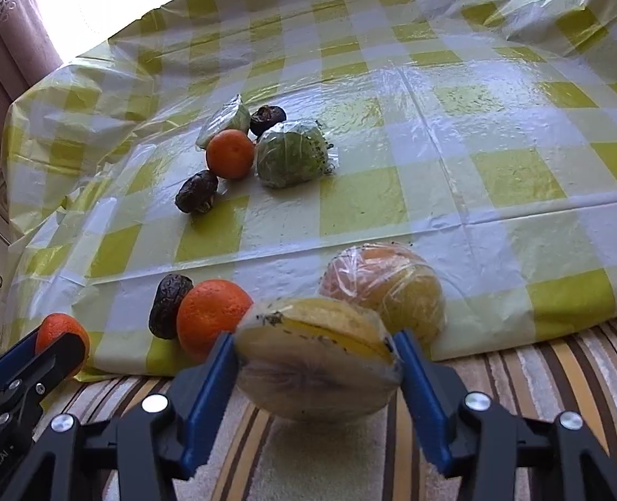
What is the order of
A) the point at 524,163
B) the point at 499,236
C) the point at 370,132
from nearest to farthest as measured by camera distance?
the point at 499,236 → the point at 524,163 → the point at 370,132

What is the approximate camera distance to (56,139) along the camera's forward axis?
384 mm

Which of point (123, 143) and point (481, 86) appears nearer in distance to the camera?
point (481, 86)

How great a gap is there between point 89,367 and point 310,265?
0.188m

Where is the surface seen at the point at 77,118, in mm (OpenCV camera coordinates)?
(-367, -210, 409)

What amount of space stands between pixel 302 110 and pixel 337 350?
283 mm

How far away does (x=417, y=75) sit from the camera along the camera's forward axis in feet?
1.010

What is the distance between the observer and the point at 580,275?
0.139m

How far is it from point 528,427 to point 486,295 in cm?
9.9

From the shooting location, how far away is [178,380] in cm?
8.7

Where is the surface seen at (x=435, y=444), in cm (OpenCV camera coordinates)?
(3.0, 4.7, 6.7)

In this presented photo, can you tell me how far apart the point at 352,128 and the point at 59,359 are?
0.888ft

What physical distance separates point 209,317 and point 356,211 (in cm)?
11.4

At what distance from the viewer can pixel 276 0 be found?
0.478 metres

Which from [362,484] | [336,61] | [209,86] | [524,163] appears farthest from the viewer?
[209,86]

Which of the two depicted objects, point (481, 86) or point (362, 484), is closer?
point (362, 484)

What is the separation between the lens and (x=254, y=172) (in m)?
0.275

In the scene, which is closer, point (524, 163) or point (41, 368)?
point (41, 368)

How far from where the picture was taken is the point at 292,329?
97mm

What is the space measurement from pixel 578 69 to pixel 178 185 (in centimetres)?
47.0

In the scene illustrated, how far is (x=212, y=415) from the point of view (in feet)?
0.268

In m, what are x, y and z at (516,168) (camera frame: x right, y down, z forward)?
(0.144, -0.058, 0.196)

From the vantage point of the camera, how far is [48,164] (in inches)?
14.83
